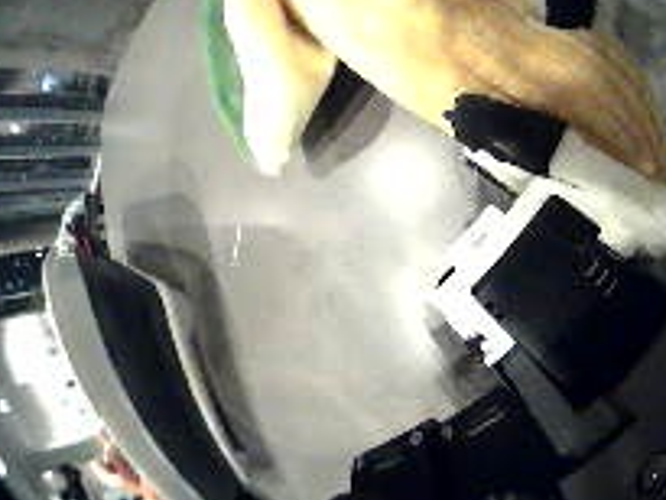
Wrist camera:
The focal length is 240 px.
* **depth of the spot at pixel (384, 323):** 0.116 m
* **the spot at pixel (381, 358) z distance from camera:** 0.122 m
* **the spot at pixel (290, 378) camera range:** 0.166 m
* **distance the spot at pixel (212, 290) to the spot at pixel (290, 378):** 0.094 m
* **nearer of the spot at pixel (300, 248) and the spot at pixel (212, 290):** The spot at pixel (300, 248)
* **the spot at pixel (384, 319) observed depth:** 0.116 m
